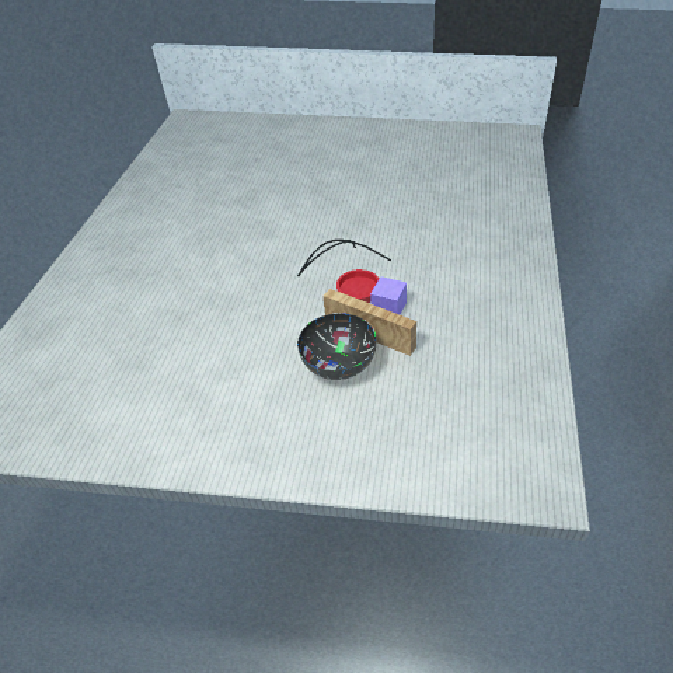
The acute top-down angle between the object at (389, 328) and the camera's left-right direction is 33 degrees.
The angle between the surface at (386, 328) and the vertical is 1 degree.
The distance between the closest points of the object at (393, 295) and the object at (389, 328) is 33 millimeters.
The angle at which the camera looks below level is 46 degrees.
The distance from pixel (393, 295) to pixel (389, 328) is 73 millimeters.
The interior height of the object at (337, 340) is 50 millimeters.
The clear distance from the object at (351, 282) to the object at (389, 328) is 35 millimeters.
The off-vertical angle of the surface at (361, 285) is 90 degrees.
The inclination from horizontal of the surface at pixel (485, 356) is 0 degrees.
